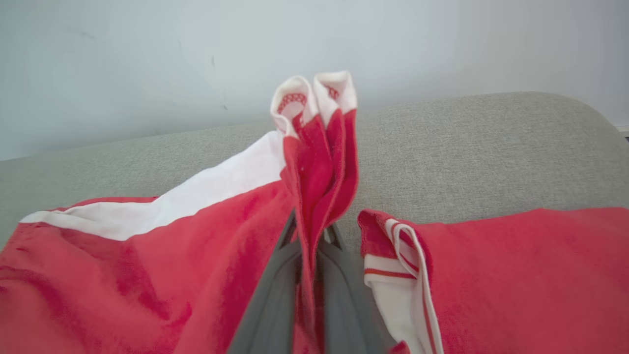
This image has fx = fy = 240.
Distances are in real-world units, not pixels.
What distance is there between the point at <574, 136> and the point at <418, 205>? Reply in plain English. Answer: 14.9 cm
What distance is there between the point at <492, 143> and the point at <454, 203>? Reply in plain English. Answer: 7.2 cm
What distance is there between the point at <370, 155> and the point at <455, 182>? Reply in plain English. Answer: 7.6 cm
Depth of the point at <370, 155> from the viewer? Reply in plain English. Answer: About 23.0 cm.
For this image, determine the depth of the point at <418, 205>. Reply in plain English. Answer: Estimated at 19.2 cm.
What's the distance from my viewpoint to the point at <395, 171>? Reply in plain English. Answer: I'd say 21.4 cm.
